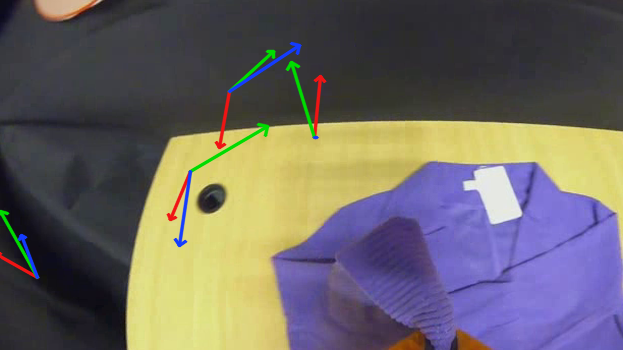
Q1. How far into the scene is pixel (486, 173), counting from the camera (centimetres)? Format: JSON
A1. {"result_cm": 44.1}

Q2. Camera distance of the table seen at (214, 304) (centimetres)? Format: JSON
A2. {"result_cm": 43.2}

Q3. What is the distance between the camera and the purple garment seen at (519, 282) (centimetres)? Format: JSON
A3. {"result_cm": 33.2}

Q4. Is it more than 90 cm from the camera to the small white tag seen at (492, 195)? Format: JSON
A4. {"result": false}

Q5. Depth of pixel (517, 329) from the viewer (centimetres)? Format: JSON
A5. {"result_cm": 29.5}

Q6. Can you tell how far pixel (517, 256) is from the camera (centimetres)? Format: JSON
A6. {"result_cm": 35.5}

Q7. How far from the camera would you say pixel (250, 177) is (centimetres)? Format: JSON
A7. {"result_cm": 55.5}

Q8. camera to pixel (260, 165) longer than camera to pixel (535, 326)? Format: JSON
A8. {"result": true}

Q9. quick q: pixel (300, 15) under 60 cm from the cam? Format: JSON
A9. {"result": true}

